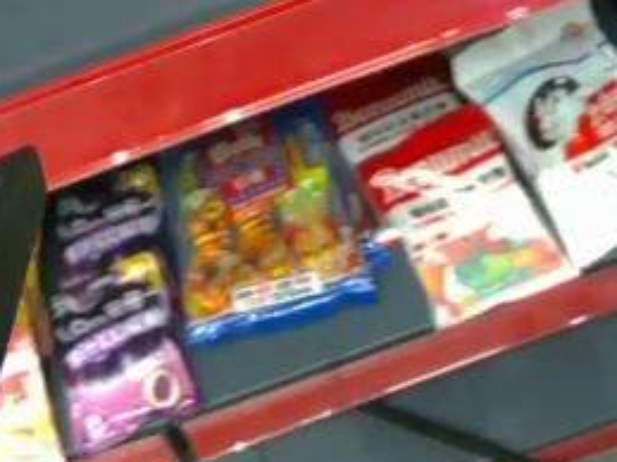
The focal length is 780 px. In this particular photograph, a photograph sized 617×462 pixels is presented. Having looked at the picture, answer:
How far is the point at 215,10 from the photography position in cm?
29.1

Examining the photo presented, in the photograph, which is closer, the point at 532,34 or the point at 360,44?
the point at 360,44

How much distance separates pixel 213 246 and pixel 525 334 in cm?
27.5

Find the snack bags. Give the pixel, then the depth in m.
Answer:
(244, 225), 0.680 m

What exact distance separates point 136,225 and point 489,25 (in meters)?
0.475

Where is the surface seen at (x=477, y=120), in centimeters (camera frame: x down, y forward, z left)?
(-9.5, 67.7, -14.5)

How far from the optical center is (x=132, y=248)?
2.329ft

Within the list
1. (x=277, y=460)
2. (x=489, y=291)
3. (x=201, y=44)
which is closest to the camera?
(x=201, y=44)

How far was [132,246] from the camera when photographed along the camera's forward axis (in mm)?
711

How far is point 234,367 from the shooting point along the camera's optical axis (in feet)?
2.148

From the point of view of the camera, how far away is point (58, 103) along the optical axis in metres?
0.297

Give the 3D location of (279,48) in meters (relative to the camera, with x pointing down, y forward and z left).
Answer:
(-0.070, 0.300, 0.011)

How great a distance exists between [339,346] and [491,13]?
15.28 inches

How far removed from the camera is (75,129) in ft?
0.994

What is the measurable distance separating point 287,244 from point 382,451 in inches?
16.95

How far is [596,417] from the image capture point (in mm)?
974

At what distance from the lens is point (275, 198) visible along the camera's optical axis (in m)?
0.685

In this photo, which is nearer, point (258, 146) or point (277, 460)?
point (258, 146)
